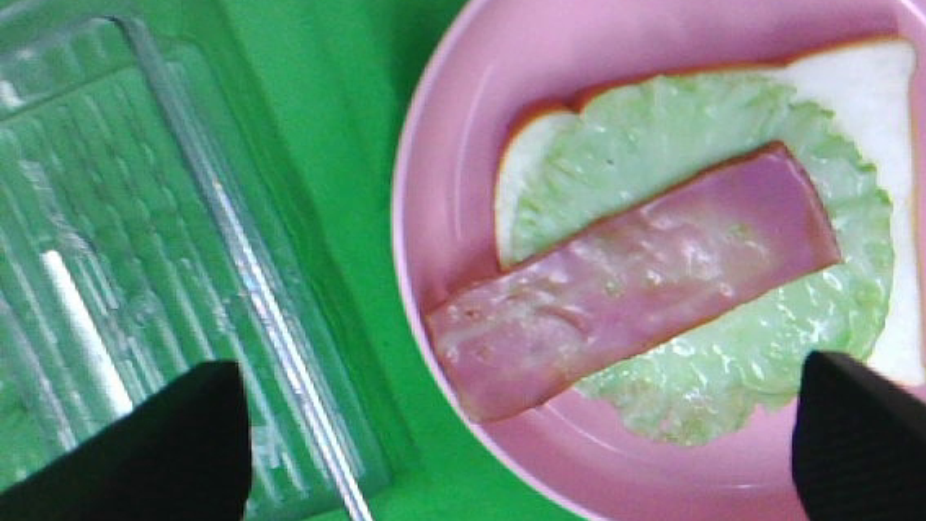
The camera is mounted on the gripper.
Does the left side of the frame lie nearer to the bacon strip than the right side does?

no

Would nudging the camera rightward bring the bacon strip closer to the middle of the view?

yes

